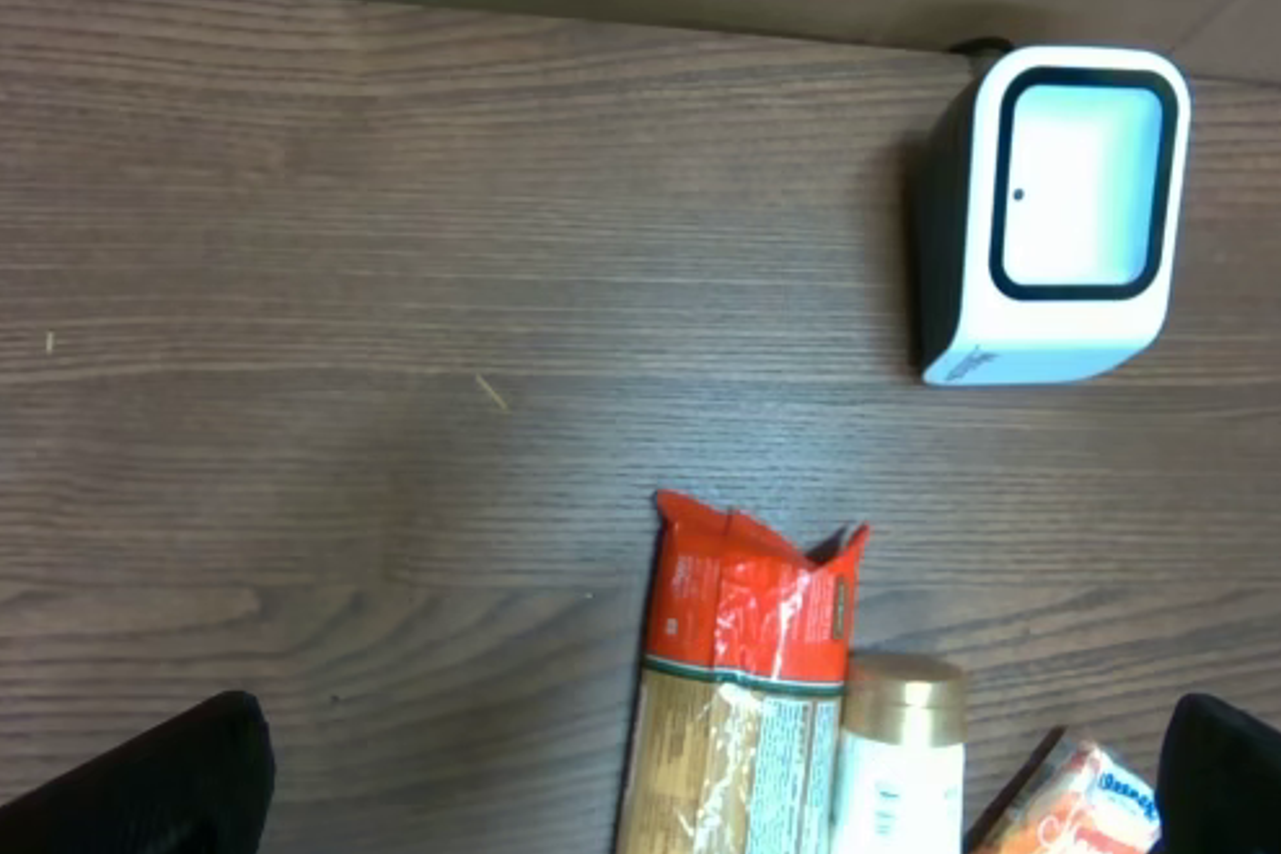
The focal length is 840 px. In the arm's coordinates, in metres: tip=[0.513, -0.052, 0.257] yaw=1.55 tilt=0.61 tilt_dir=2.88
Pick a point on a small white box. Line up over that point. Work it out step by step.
Small white box: at (1046, 208)
Spot straight below the gripper: (594, 610)
Error right in the image ~ 0.163 m
Error up in the image ~ 0.156 m
Image right, in the arm's axes = (cos(yaw), sin(yaw)) = (cos(1.55), sin(1.55)) = (0.021, 1.000)
Image up, in the arm's axes = (-sin(yaw), cos(yaw)) = (-1.000, 0.021)
Move = error right * image right + error up * image up = 0.163 * (0.021, 1.000) + 0.156 * (-1.000, 0.021) = (-0.153, 0.166) m
Target = tip + move = (0.513, -0.052) + (-0.153, 0.166) = (0.360, 0.114) m
Distance to move = sqrt((-0.153)**2 + 0.166**2) = 0.226 m
Lined up to begin with (within 0.02 m)? 0.226 >= 0.02, so no
